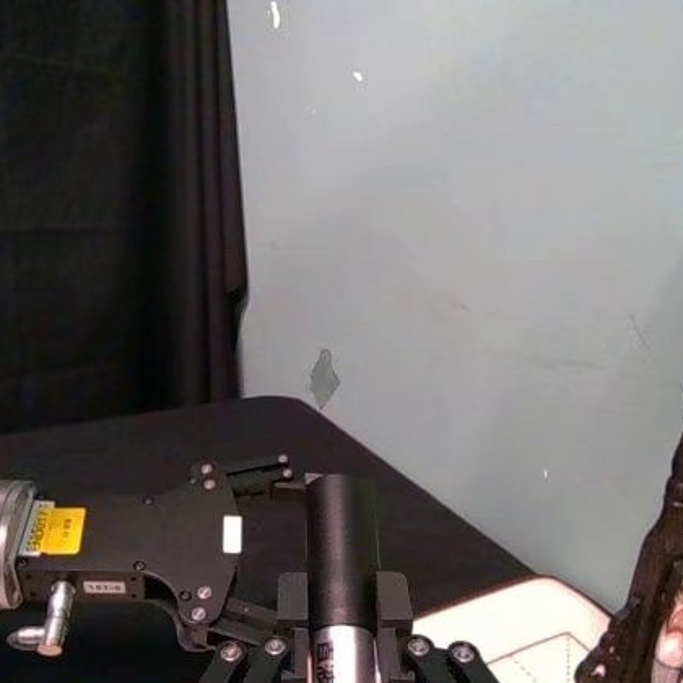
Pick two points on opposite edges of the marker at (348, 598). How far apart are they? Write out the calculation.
Physical span ≈ 1.7 cm
Edge pixels: (309, 598), (376, 598)
Span in pixels = 376 − 309 = 67 px
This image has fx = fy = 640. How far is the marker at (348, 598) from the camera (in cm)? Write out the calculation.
Depth = focal length × physical span ÷ span in pixels = 640 × 1.7 ÷ 67 = 16.2 cm
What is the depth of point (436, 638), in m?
0.426
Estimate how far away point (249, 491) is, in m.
0.327
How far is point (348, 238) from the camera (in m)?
0.692
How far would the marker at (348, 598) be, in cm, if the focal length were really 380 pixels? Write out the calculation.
Depth = focal length × physical span ÷ span in pixels = 380 × 1.7 ÷ 67 = 9.6 cm
